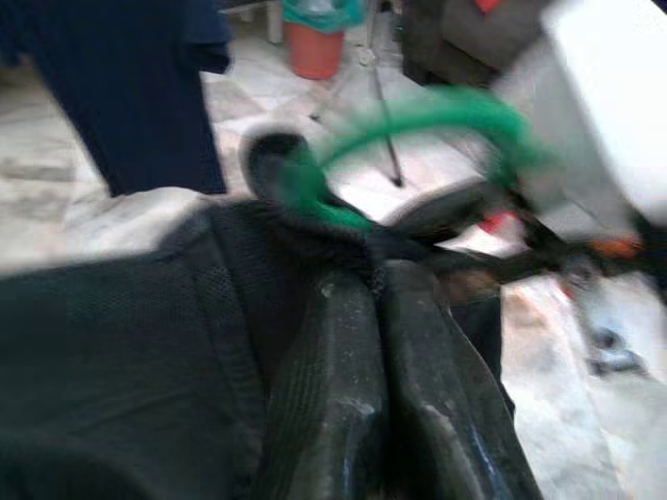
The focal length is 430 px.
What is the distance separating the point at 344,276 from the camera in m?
0.079

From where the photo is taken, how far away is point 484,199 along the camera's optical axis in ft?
0.485

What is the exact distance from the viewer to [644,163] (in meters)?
0.083

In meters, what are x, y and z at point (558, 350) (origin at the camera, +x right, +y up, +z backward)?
(0.499, -0.232, -0.956)

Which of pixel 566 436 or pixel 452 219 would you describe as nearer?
pixel 452 219

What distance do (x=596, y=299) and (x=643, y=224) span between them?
0.189ft

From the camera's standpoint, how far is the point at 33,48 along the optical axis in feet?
2.303

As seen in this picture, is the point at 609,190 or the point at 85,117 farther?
the point at 85,117

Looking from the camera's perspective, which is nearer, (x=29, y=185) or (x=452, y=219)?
(x=452, y=219)

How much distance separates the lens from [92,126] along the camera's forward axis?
0.815 meters

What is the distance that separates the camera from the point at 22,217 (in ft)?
3.358

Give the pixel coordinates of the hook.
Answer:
[418, 115]

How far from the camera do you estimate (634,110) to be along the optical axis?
8.3 centimetres

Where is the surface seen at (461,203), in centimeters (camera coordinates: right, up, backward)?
(4.5, 1.7, -15.4)

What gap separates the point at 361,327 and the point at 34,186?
1.304m

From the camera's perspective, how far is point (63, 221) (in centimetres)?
102.7
